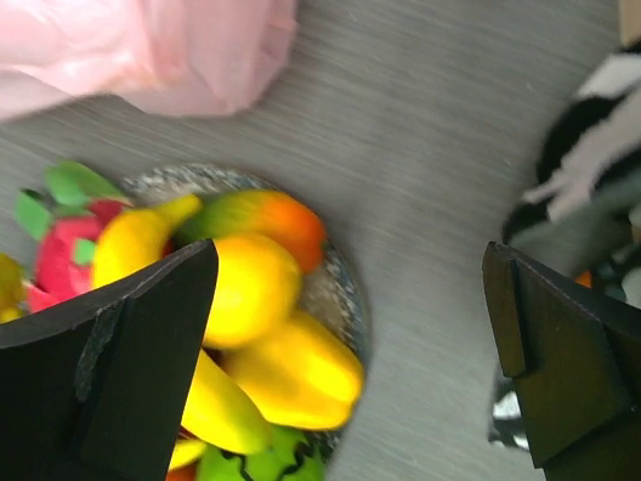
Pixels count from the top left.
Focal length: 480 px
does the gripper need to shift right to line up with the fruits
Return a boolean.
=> False
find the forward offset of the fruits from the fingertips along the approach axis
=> That'd be 0.042 meters.
